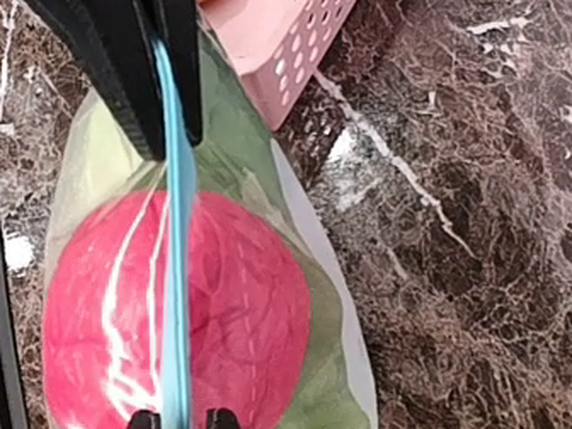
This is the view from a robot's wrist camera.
Camera-to-point at <303, 138> range? In inches, please. Return JSON.
Answer:
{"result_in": 12}
So how far away from us is the point at <366, 31> in this picture? In inches, please. Return JSON.
Answer:
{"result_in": 13}
What's the length of the vector from the point at <487, 84> to the point at <434, 29>? In inches, please. Return JSON.
Answer:
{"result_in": 2}
Along the viewing direction, how far away is the point at <487, 84>? In inches, please. Return JSON.
Answer:
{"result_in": 12}
